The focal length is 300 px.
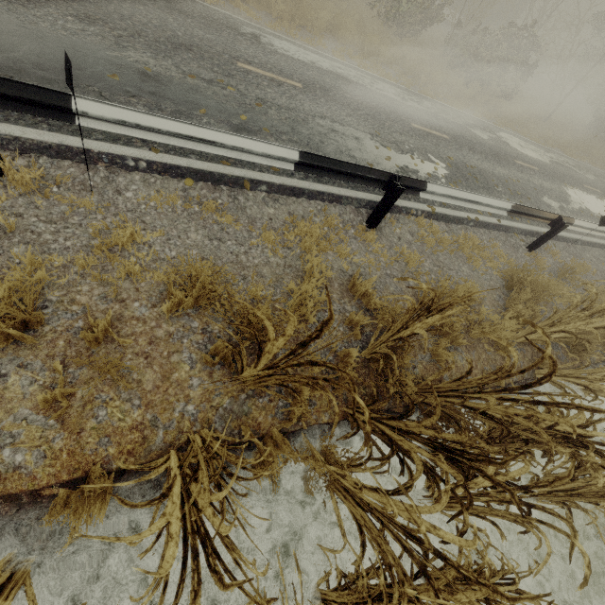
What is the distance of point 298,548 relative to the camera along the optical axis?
9.44ft

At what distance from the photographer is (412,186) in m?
5.14

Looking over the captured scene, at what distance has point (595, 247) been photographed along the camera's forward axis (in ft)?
31.8

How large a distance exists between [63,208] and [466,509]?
466 centimetres

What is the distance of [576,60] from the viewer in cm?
2523

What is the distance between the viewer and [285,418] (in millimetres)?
3125

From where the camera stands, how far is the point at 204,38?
6.60m

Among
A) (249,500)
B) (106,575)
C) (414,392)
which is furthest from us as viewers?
(414,392)

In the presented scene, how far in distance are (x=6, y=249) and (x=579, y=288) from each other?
10.8 metres

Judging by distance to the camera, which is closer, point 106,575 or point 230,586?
point 230,586

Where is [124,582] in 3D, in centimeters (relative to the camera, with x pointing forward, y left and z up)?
(232, 137, -215)

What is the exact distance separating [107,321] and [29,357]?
1.99 ft

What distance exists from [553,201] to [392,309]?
10.1 metres

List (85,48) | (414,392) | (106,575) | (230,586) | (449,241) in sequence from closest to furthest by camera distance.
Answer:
(230,586), (106,575), (414,392), (85,48), (449,241)

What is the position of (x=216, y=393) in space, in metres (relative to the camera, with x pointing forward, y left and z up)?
(2.90, 0.82, -0.88)

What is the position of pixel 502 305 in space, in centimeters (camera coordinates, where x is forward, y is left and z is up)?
(570, -376, -6)

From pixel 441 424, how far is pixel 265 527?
244 cm

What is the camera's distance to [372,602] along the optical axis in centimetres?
234

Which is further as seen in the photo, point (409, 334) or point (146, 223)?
point (146, 223)

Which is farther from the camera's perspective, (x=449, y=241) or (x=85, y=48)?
(x=449, y=241)

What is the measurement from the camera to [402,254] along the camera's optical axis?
5332mm

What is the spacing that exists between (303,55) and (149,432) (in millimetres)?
10358

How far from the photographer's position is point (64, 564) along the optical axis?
2.22 m
